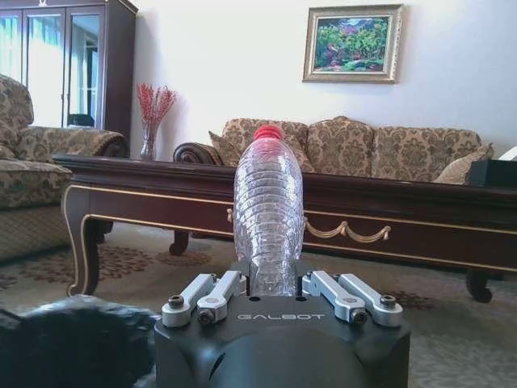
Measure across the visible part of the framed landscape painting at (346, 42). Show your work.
Physical span ≈ 80.1 cm
Edge pixels: (306, 42), (400, 44)
Span in the image = √((400 - 306)² + (44 - 42)²) = 94 px
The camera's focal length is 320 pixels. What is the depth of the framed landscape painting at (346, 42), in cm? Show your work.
Distance from the camera = focal length · physical span / span in the image = 320 · 80.1 / 94 = 272.7 cm
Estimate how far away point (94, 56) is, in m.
3.045
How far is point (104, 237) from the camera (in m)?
2.044
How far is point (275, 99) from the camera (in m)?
2.990
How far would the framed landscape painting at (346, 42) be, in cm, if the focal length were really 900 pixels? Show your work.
Distance from the camera = focal length · physical span / span in the image = 900 · 80.1 / 94 = 766.9 cm
